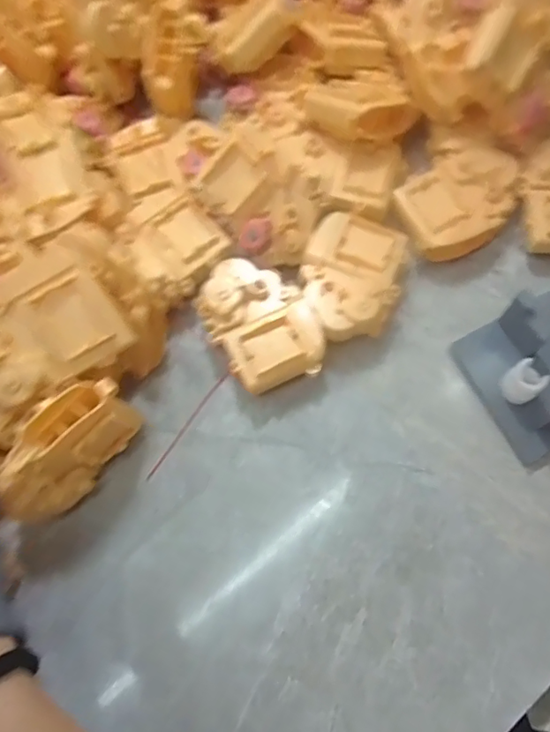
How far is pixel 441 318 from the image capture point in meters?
0.402

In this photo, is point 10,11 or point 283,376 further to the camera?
point 10,11

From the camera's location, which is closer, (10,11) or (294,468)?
(294,468)

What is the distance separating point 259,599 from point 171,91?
0.393 metres

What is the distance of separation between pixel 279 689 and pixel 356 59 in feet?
1.581

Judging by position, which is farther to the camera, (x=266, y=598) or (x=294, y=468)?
(x=294, y=468)

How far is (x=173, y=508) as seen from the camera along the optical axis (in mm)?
374

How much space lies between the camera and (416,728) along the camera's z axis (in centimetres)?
30.1

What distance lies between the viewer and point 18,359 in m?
0.334

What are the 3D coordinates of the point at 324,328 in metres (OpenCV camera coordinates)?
(0.038, -0.024, 0.375)

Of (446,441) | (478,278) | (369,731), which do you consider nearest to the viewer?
(369,731)

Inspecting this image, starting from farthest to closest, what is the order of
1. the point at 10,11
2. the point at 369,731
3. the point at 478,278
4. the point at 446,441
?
the point at 10,11, the point at 478,278, the point at 446,441, the point at 369,731

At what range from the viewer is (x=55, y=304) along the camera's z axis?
337 mm

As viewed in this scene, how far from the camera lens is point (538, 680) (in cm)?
29.7

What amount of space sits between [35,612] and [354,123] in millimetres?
415

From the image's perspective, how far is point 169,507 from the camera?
14.75 inches

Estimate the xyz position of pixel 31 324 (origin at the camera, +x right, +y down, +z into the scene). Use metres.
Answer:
(-0.143, -0.021, 0.337)

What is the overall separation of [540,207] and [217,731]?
445 mm

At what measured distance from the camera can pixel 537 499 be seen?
1.133 feet

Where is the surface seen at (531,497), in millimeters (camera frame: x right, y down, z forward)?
(189, 97, 346)

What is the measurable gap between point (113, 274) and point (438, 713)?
359 millimetres

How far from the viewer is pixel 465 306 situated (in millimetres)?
407

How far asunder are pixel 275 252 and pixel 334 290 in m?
0.059
